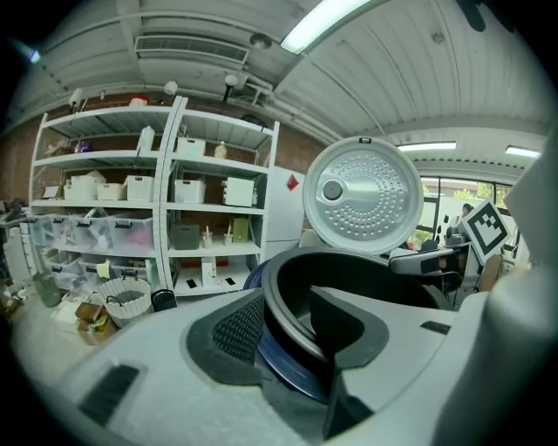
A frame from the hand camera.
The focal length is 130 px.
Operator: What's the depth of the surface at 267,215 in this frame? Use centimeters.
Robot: about 132 cm
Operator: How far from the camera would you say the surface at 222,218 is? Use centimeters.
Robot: about 166 cm
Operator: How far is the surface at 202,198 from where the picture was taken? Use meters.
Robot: about 1.27 m
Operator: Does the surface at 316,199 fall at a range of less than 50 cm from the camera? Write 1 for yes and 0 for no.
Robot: 1
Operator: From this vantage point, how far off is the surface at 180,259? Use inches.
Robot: about 54 in
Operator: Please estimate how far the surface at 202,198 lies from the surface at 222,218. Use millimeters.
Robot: about 443 mm
